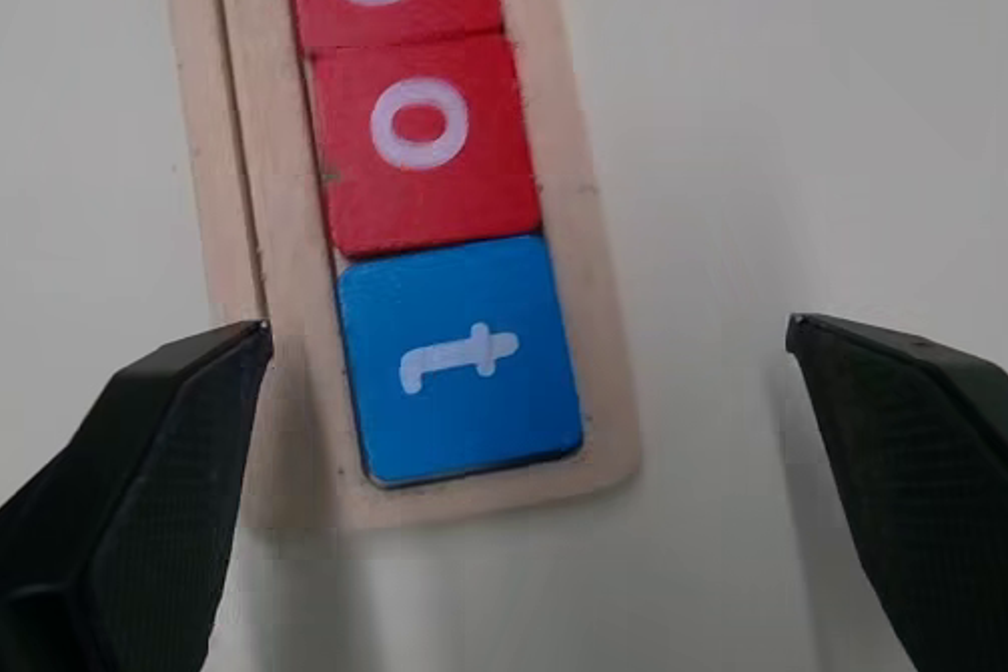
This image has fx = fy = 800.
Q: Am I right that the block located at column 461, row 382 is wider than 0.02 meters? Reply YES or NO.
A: YES.
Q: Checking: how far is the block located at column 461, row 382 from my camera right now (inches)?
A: 4.6 inches.
